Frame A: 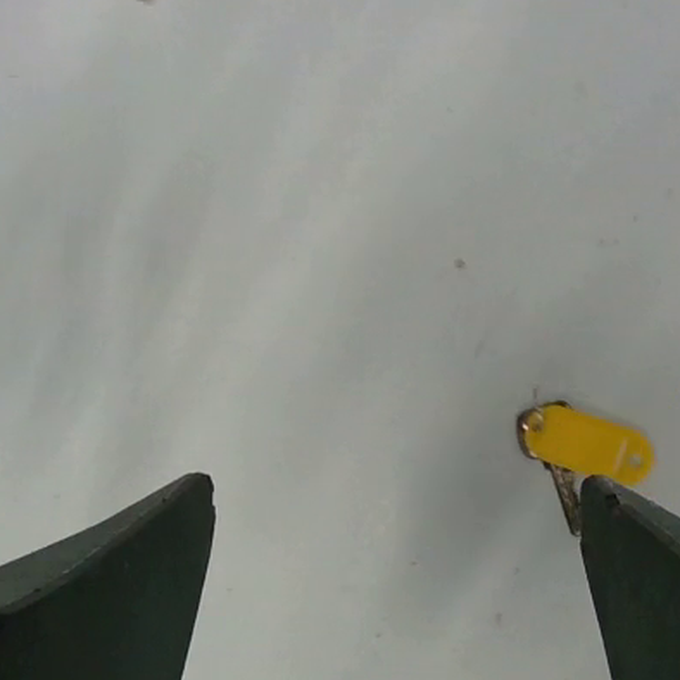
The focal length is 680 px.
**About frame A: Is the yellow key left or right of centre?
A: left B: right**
B

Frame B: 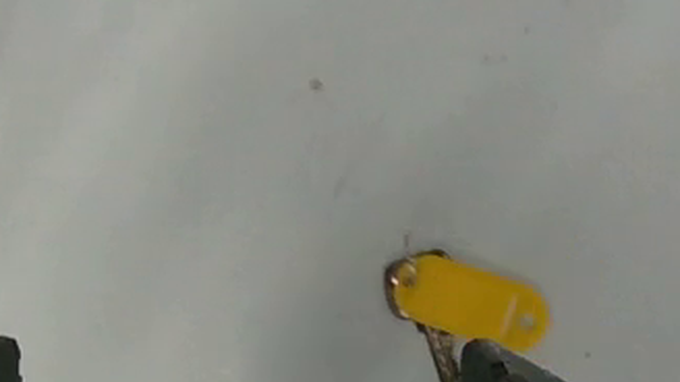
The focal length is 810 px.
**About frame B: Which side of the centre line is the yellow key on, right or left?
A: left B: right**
B

